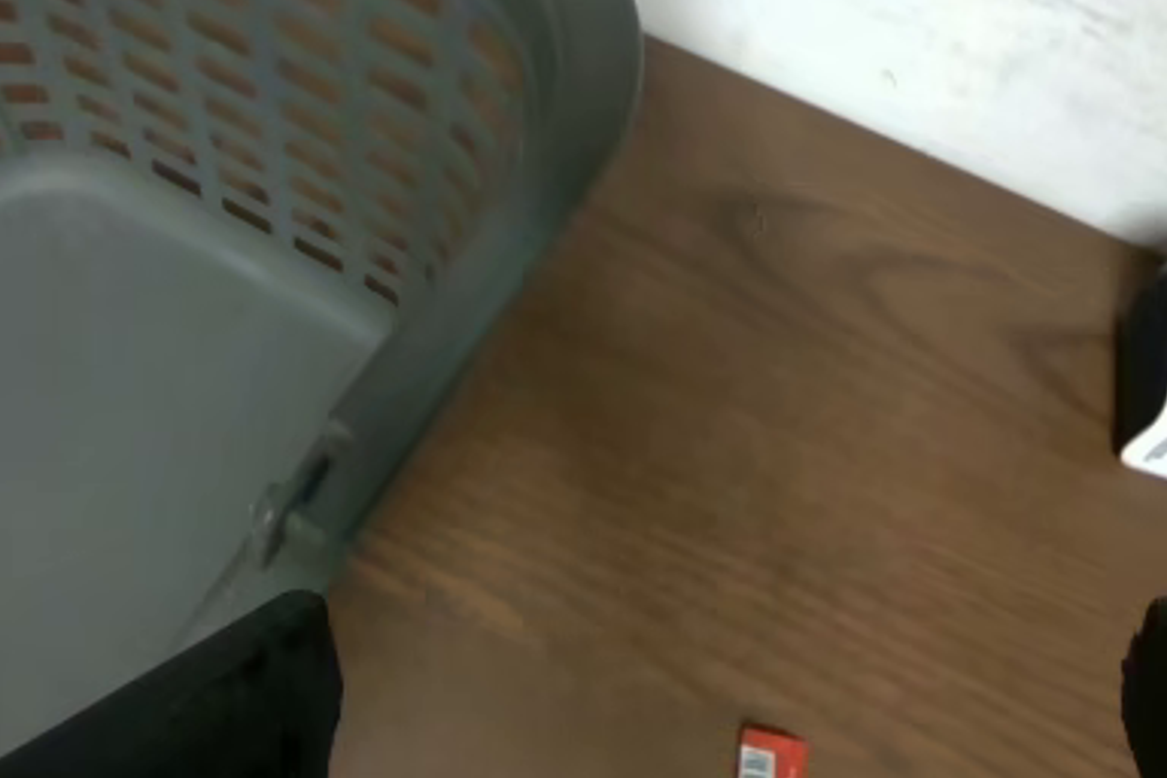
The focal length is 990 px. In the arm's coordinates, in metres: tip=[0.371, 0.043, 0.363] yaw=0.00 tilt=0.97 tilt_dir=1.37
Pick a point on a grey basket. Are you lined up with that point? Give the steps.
Grey basket: pixel (192, 41)
Spot straight below the gripper: (466, 772)
Offset right in the image ≈ -0.142 m
Offset up in the image ≈ 0.246 m
Image right, in the arm's axes = (cos(yaw), sin(yaw)) = (cos(0.00), sin(0.00)) = (1.000, 0.000)
Image up, in the arm's axes = (-sin(yaw), cos(yaw)) = (0.000, 1.000)
Move = offset right * image right + offset up * image up = -0.142 * (1.000, 0.000) + 0.246 * (0.000, 1.000) = (-0.142, 0.246) m
Goal = tip + move = (0.371, 0.043) + (-0.142, 0.246) = (0.229, 0.289) m
Length of the move = sqrt((-0.142)^2 + 0.246^2) = 0.284 m
Lined up (within 0.02 m)? 0.284 >= 0.02, so no
